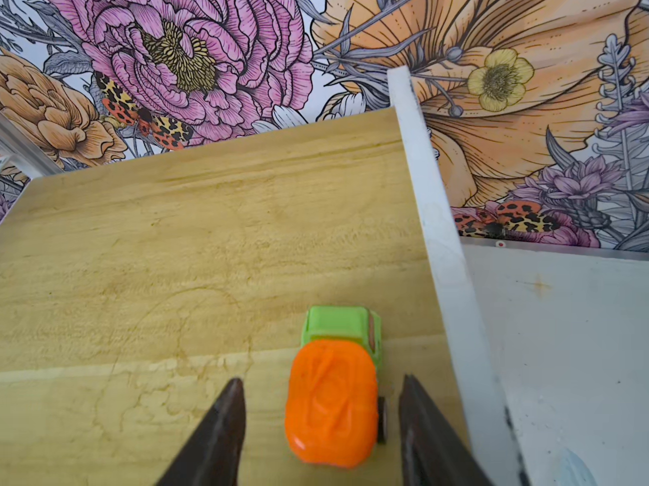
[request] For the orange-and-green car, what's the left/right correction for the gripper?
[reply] Right by 0.4 centimetres.
